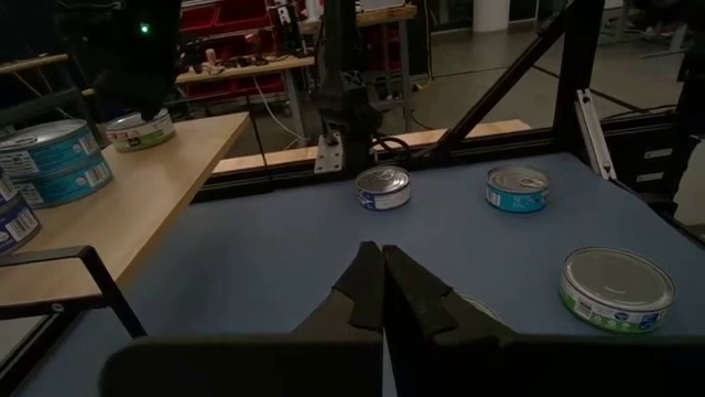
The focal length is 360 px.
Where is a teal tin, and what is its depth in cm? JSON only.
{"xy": [50, 191], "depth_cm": 34.9}
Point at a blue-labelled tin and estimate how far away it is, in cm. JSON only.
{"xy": [518, 183], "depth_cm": 49.2}
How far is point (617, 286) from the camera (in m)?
0.317
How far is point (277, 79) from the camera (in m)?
3.399
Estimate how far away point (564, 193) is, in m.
0.510
